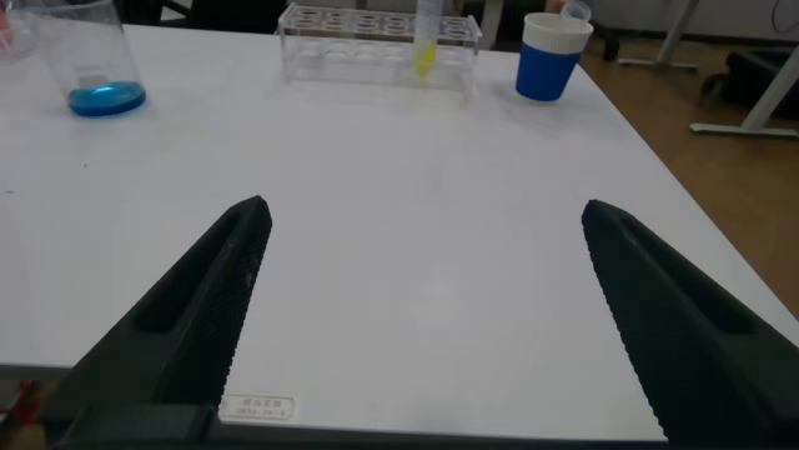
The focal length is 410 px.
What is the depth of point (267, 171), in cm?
37.3
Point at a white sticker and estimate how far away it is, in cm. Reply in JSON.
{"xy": [240, 406], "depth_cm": 21.8}
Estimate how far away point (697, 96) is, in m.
2.39
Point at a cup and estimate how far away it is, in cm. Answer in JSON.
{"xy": [556, 35], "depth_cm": 45.4}
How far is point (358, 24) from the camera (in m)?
0.51
